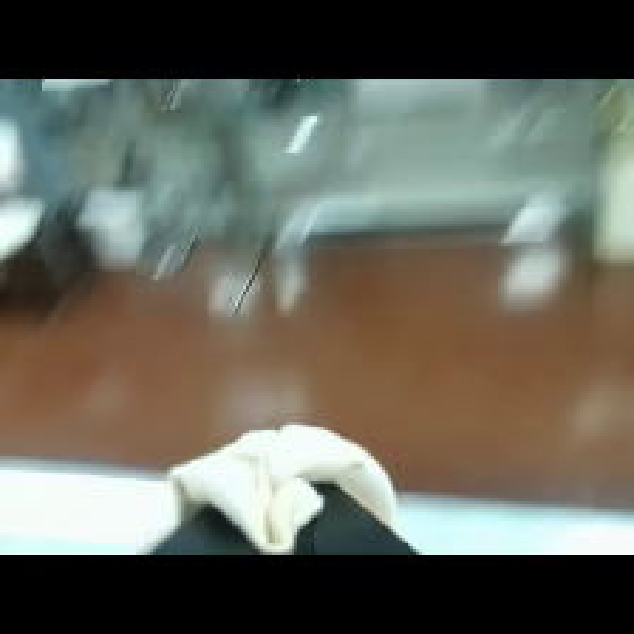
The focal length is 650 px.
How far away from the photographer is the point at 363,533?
5.56 inches
